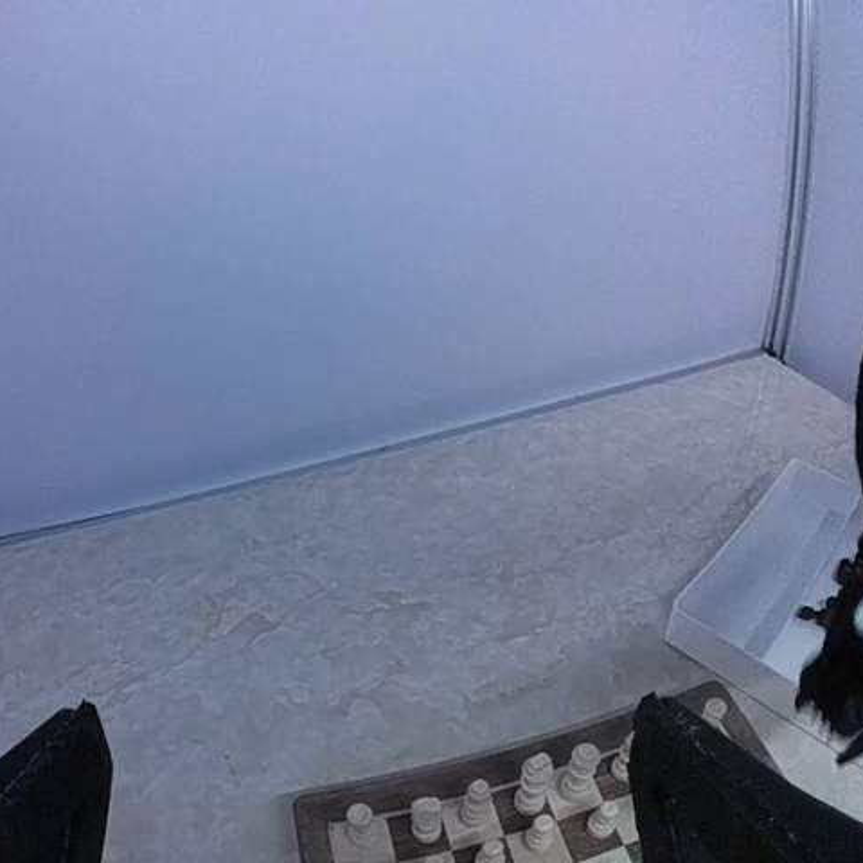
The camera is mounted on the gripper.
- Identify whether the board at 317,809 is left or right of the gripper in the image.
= left
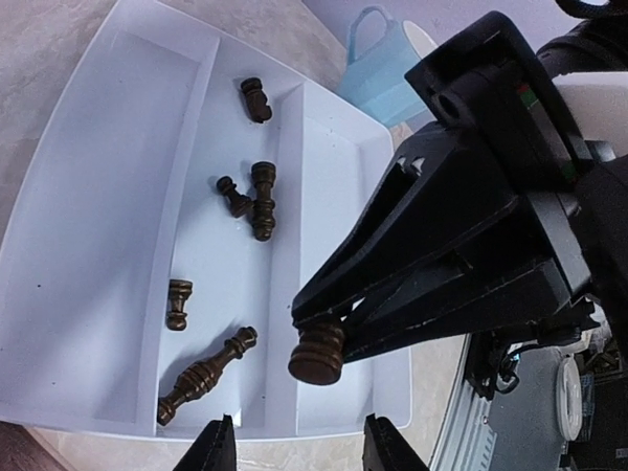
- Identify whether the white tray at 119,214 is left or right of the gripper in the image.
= left
